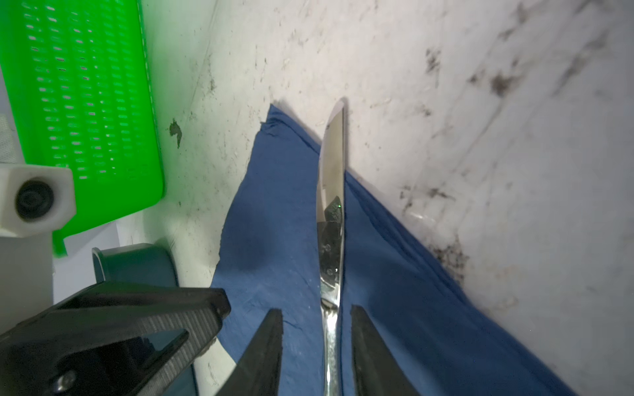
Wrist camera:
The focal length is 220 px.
Exercise: find the lateral displacement from the fingertips to the knife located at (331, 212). Use mm. A rough figure will do. Use signs: + is right. -> +10
how should u move the fingers to reach the green plastic basket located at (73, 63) (side, height, depth)
Use mm. A rough figure will do. Positive means right and down and forward. -> -207, -94, +161
I'd like the distance from the camera to the knife. Use mm. A rough figure will do. -> 105
As viewed from the wrist camera, by how much is the knife above or below the gripper's line, in mm? A rough figure will do. Positive means down. -> -32
